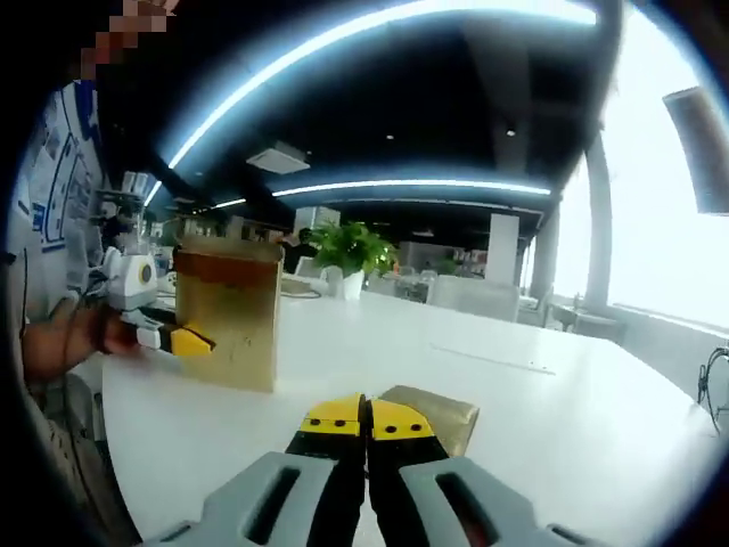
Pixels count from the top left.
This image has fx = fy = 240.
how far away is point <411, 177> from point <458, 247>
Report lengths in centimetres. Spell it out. two hundred twenty-nine centimetres
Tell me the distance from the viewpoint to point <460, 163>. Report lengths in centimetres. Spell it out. three hundred forty-nine centimetres
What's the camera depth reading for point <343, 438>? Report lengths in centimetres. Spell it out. seven centimetres
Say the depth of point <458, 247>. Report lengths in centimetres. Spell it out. five hundred seventy-one centimetres
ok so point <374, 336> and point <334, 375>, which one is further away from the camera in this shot point <374, 336>
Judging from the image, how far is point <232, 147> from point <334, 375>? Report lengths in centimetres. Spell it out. four hundred sixty-six centimetres
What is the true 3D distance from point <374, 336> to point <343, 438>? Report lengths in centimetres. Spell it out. forty-eight centimetres
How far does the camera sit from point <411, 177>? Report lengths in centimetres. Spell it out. four hundred twenty-six centimetres
